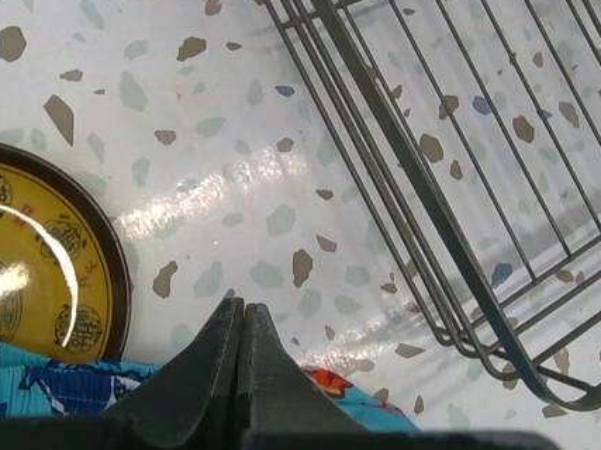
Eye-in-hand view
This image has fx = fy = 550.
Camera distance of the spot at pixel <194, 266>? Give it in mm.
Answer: approx. 285mm
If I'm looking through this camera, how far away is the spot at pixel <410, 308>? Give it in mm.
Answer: approx. 321mm
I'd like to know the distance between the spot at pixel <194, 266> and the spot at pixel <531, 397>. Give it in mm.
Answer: approx. 220mm
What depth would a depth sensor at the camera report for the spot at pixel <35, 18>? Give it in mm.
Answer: approx. 274mm
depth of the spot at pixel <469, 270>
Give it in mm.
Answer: approx. 207mm
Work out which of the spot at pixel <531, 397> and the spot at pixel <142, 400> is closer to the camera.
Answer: the spot at pixel <142, 400>
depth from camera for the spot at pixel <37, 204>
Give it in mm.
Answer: approx. 257mm
